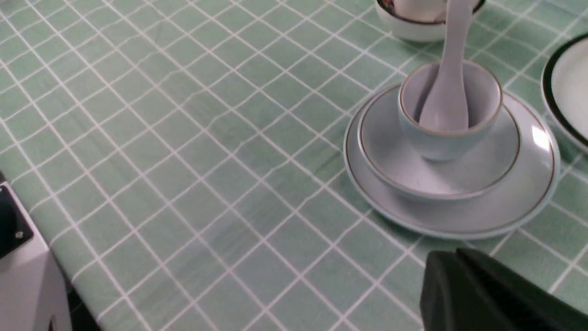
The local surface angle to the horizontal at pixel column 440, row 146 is 78°.
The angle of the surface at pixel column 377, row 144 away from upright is 39°.
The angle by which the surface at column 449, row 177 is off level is 15°.
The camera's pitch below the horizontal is 57°.
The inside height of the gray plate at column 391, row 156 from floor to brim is 3.7 centimeters.
